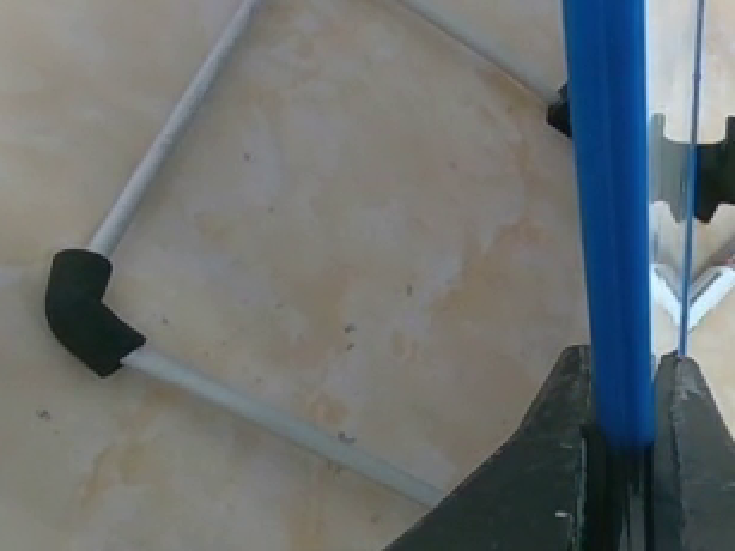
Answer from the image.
[request] How far off is the spot at (61, 432) from whoever took this picture, in millimeters? Digits only.
[reply] 214
[request] How far off is the spot at (688, 305) from whoever took this picture, in millimeters? Digits only.
[reply] 315
[request] How far off is the spot at (99, 118) from whoever took this picture, in millimeters? Digits only.
[reply] 252
[request] How far off is the spot at (367, 315) from whoever took this picture, in millimeters? Digits only.
[reply] 261
[request] How far off is the spot at (338, 53) from whoever took this picture, in millimeters? Digits only.
[reply] 301
[request] How far off is the spot at (446, 250) from whoever took this picture, in millimeters? Digits only.
[reply] 284
